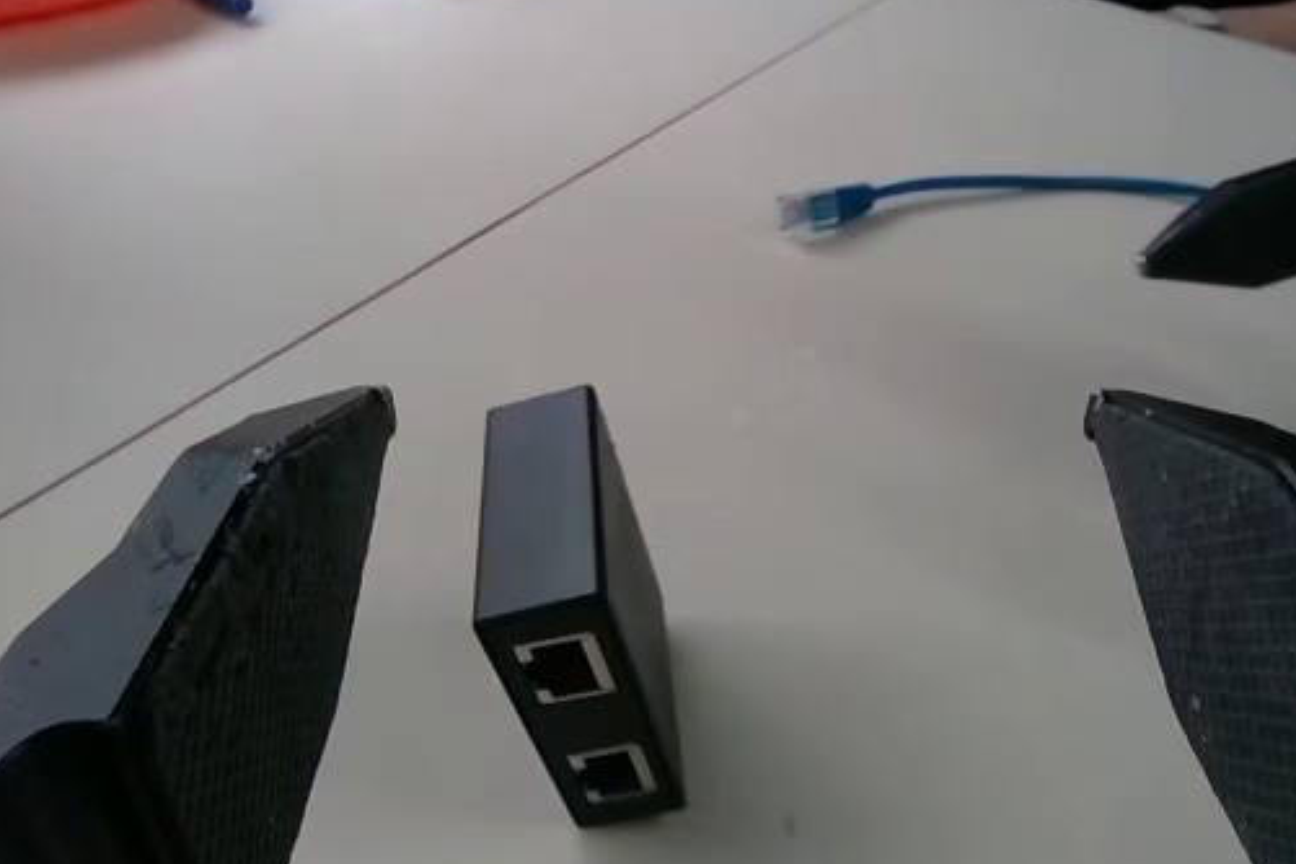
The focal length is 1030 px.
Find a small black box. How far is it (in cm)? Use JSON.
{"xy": [575, 604], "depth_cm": 14.0}
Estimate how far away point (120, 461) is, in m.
0.237
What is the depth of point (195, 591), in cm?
6.4
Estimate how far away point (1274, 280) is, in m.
0.237
